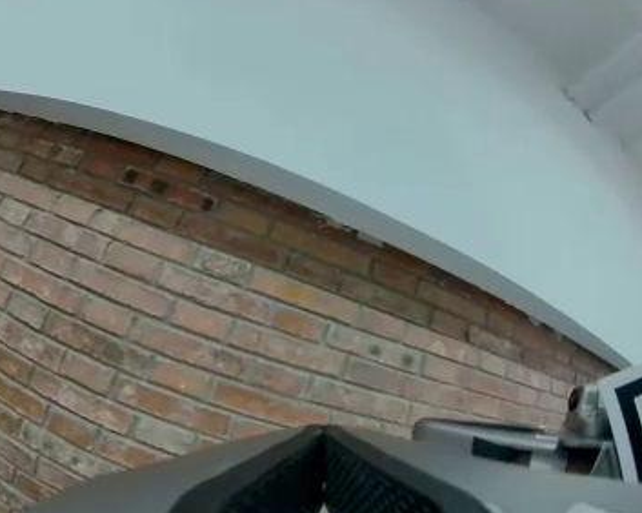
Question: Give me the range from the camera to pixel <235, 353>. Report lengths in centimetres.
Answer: Around 48.3 cm

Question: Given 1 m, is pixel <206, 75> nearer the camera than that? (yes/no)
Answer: Yes

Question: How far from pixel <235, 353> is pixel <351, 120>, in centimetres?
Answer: Around 51.3 cm

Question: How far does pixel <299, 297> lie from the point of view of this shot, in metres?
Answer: Around 0.550 m

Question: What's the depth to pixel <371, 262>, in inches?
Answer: Around 24.3 in

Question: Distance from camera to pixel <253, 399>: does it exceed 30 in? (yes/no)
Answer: No

